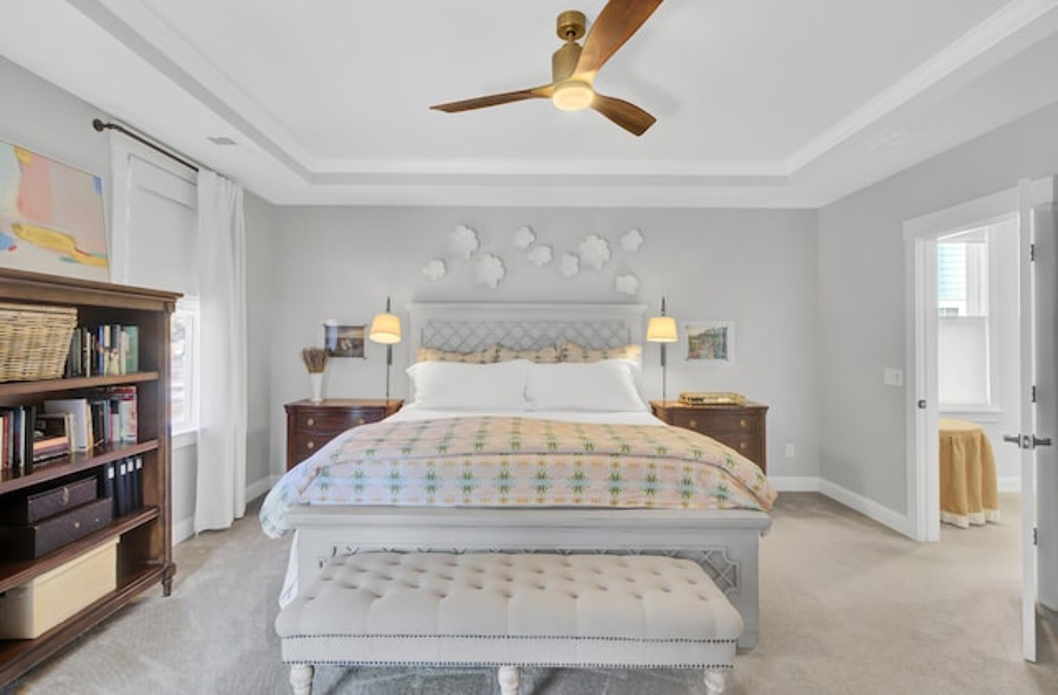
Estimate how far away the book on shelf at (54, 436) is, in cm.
239.1
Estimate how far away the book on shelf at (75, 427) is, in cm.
247.7
